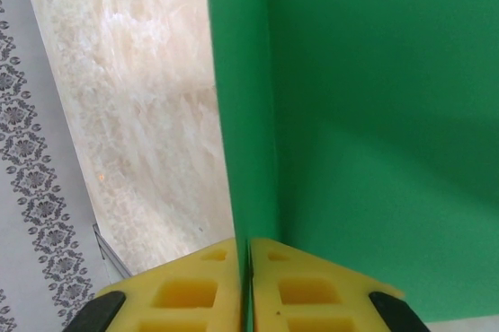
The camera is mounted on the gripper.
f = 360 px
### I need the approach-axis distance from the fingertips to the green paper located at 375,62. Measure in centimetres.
3.2

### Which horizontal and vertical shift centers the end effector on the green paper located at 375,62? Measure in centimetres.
right by 3.7 / up by 4.3

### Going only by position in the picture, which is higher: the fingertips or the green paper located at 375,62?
the green paper located at 375,62

